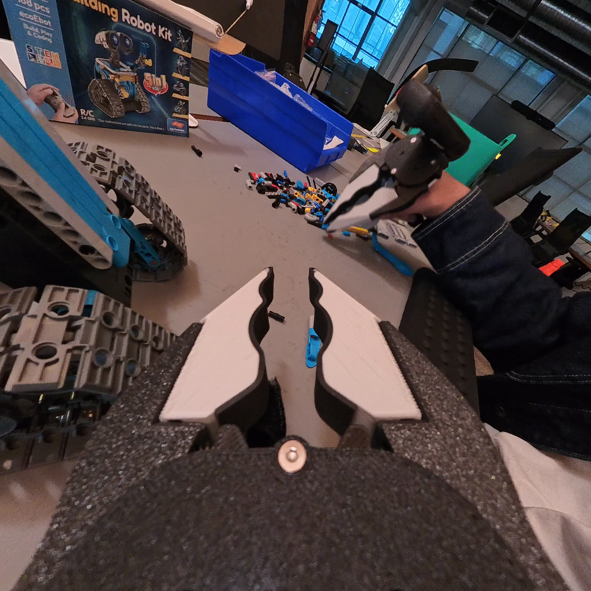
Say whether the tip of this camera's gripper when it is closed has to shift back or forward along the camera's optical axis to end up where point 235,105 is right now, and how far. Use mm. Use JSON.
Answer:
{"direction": "forward", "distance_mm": 360}

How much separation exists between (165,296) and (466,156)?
143.2 cm

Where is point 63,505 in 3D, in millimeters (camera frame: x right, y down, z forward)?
(-45, 41, 48)

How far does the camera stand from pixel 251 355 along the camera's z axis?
0.08 m

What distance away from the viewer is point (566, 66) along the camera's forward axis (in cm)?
389.6

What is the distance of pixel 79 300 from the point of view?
8.9 centimetres

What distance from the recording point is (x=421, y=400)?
67mm

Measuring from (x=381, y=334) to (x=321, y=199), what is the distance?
0.40 meters

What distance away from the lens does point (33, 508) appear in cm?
10.6

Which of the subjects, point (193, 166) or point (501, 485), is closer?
point (501, 485)

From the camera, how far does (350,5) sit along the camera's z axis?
15.262 feet

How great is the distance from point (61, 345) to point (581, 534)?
34.1cm

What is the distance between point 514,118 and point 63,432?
641.4 centimetres

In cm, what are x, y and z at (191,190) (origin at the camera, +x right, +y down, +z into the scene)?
(-13.1, -13.2, 31.1)

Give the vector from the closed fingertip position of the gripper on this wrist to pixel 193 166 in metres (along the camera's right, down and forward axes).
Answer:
(-0.144, -0.168, 0.199)

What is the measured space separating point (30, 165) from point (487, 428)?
17.85 inches

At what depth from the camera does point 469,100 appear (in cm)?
491.9

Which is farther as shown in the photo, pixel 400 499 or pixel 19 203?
pixel 19 203

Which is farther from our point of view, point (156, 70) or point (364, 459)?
point (156, 70)

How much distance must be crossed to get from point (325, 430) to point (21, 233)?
0.19 meters

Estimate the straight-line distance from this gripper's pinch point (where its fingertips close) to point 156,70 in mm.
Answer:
376

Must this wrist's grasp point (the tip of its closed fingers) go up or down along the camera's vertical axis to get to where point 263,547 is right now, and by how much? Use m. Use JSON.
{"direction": "down", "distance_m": 0.055}

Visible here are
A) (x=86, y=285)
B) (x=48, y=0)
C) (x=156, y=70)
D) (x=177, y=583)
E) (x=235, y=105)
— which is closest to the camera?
(x=177, y=583)

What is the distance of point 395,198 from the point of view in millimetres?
310

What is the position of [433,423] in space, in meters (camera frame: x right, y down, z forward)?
(0.034, 0.032, 0.062)

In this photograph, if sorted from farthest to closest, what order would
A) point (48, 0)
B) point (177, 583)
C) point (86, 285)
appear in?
point (48, 0) > point (86, 285) > point (177, 583)

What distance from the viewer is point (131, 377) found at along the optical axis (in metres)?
0.10
